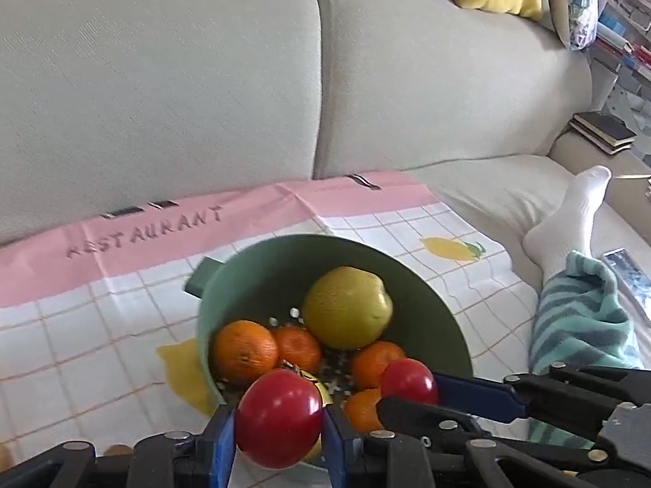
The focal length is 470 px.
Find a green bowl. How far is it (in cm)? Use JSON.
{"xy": [269, 279], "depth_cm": 36.3}
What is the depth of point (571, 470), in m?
0.126
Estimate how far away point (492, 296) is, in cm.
48.8
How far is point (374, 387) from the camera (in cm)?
34.2
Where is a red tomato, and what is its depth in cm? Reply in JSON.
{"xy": [279, 413], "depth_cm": 13.8}
